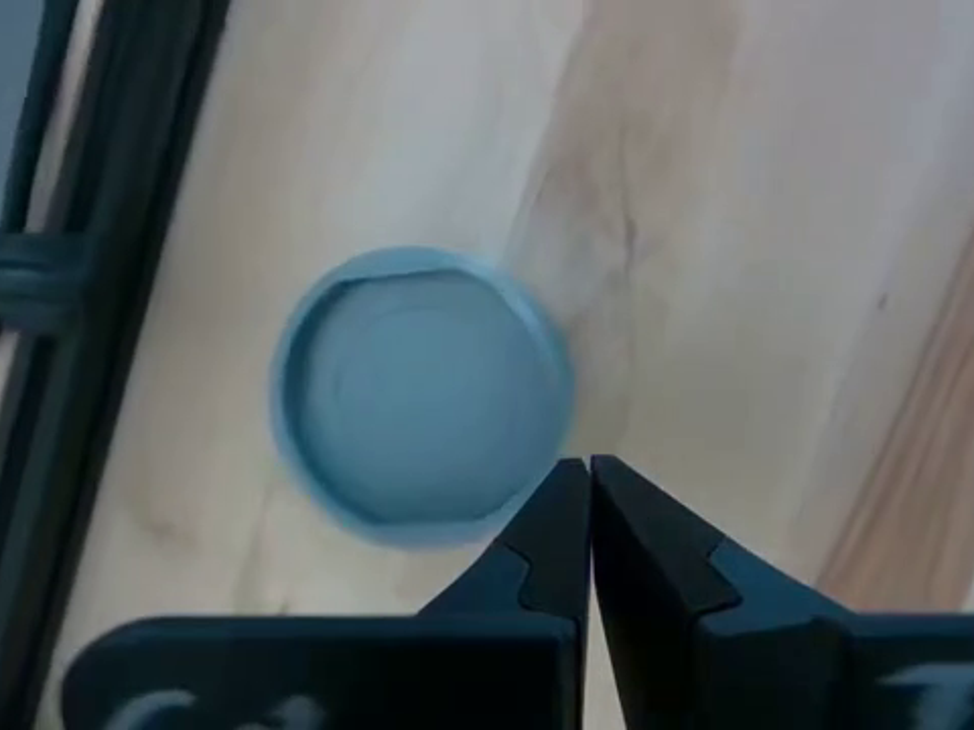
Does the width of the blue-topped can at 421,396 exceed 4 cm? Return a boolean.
true
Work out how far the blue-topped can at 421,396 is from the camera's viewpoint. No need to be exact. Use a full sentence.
The camera sees the blue-topped can at 421,396 at a depth of 15 cm.
